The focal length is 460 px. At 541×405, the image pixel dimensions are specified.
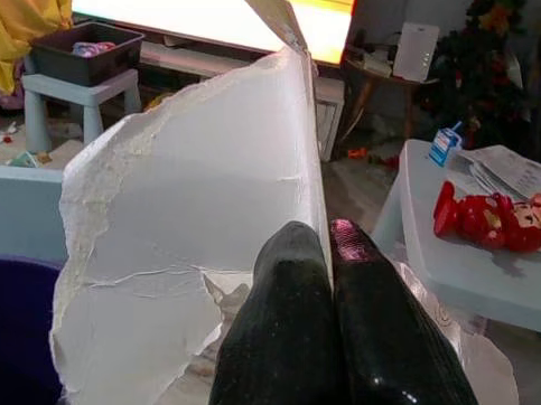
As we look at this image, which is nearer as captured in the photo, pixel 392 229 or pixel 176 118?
pixel 176 118

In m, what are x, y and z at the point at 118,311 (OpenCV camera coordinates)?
(-0.045, 0.032, 0.135)

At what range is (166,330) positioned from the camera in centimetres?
12.8

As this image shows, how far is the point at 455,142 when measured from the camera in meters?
0.942

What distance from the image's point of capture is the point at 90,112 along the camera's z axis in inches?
55.93

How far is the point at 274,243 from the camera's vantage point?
3.30 inches

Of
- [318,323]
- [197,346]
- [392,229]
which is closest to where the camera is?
[318,323]

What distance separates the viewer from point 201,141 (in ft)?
0.444

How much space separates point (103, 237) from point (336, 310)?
9.4cm

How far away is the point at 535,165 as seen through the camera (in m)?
1.032

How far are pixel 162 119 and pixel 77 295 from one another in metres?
0.058

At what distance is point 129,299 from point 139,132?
0.050m

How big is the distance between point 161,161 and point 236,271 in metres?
0.040

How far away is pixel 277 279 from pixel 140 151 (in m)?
0.086

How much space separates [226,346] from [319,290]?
15mm

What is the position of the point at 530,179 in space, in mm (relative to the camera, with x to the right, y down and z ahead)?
(554, -49, 965)

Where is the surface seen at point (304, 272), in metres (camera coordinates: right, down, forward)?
(0.005, 0.010, 0.068)

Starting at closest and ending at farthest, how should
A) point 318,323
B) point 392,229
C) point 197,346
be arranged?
point 318,323 < point 197,346 < point 392,229

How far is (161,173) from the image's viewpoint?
0.138m

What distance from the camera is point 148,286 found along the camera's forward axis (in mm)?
136

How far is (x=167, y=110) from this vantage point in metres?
0.140

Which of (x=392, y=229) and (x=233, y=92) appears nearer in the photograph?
(x=233, y=92)

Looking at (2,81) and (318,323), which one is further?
(2,81)
